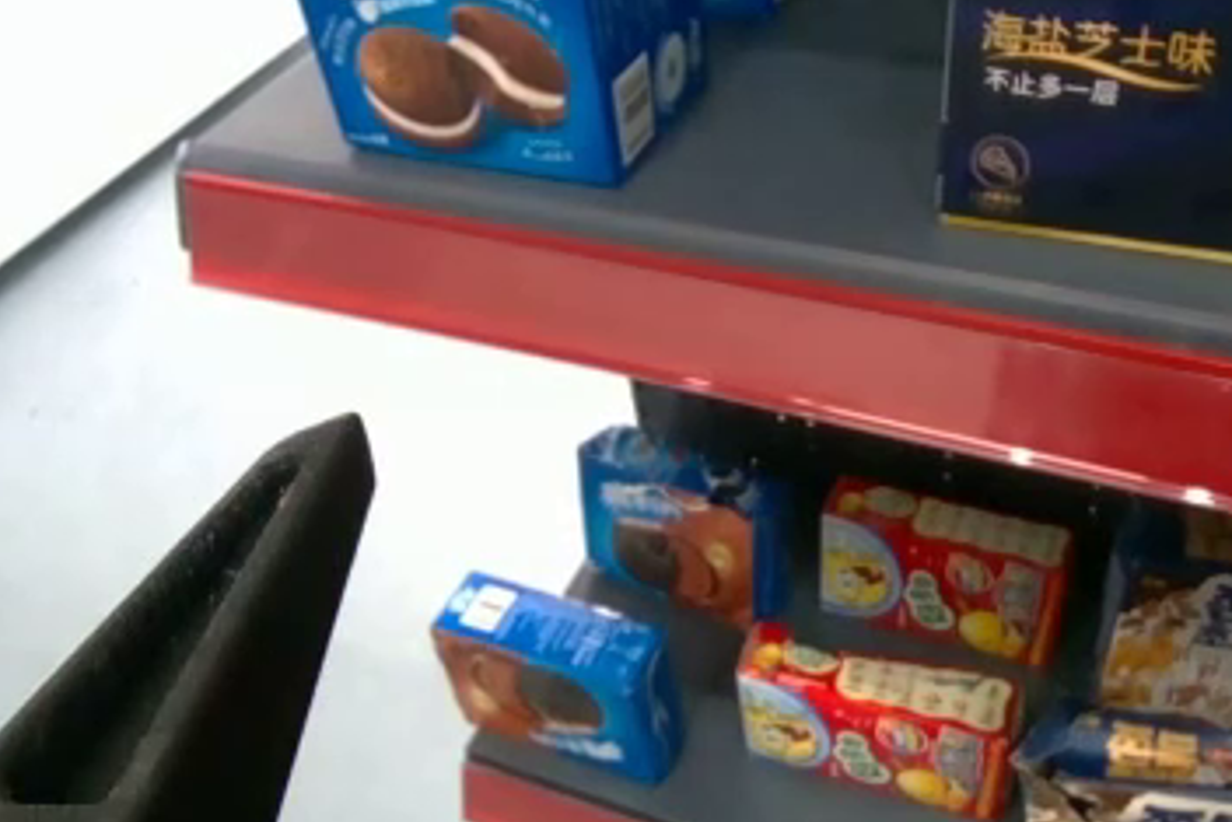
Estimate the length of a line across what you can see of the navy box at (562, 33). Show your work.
Physical size: about 12.2 cm
Edge pixels: (313, 33), (698, 33)
Size in pixels = 698 - 313 = 385 px
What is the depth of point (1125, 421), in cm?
30.1
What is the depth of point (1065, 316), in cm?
30.8
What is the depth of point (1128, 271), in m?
0.316
